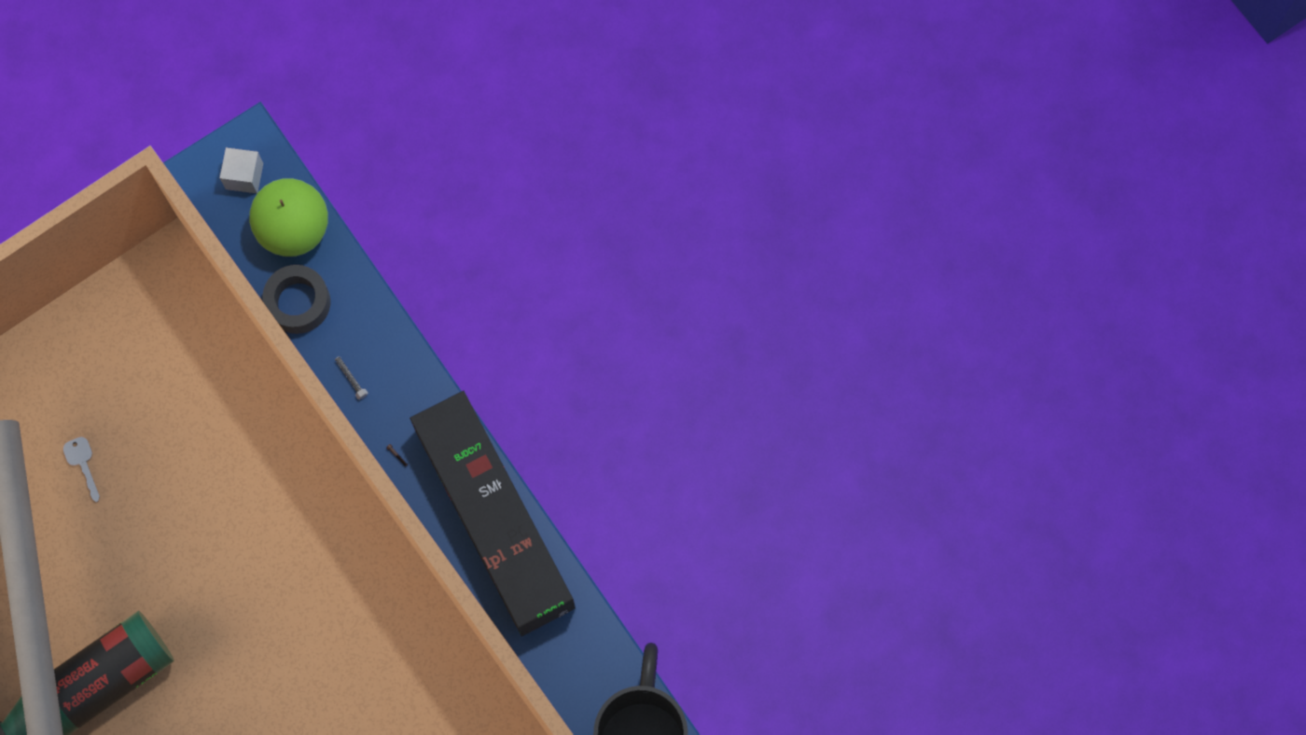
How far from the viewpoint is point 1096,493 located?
2.622 meters

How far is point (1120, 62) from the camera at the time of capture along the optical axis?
276.4cm

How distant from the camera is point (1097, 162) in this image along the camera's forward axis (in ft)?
8.956

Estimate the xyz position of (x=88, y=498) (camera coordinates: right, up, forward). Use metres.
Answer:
(-0.432, -0.100, 1.774)

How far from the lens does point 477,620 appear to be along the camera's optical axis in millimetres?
1628

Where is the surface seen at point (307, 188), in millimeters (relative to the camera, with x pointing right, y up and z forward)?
(-267, 138, 1795)

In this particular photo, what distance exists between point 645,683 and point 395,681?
199 mm

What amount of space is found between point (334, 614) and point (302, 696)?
0.065 metres

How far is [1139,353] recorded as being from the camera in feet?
8.747

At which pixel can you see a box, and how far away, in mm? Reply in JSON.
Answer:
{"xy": [493, 513], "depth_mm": 1728}

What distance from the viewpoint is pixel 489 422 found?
2.650 meters

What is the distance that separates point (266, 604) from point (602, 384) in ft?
3.127

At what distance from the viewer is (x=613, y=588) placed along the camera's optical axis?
2.597 m

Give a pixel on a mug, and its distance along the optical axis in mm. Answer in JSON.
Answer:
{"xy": [642, 706], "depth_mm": 1727}

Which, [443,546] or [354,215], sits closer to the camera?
[443,546]

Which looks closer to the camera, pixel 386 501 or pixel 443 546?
pixel 386 501

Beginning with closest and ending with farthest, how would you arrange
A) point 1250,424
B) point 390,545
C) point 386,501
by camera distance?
1. point 386,501
2. point 390,545
3. point 1250,424

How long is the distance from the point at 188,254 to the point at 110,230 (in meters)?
0.072

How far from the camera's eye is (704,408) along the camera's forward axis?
2653 millimetres
